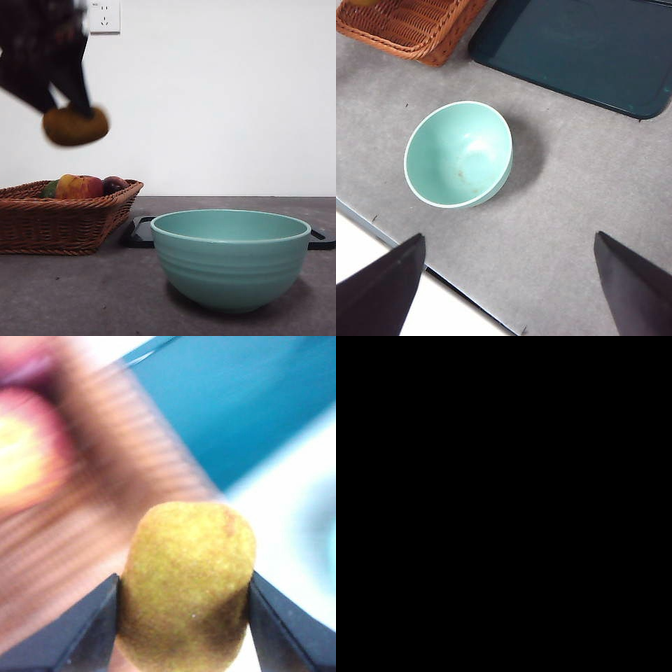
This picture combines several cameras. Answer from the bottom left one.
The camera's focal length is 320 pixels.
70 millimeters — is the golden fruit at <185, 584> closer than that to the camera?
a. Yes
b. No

b.

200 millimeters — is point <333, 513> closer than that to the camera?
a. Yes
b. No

b.

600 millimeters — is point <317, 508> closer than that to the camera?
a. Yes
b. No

a.

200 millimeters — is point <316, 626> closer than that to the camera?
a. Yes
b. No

a.

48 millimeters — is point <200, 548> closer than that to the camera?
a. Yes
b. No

b.

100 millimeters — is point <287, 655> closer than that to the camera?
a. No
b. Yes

b.

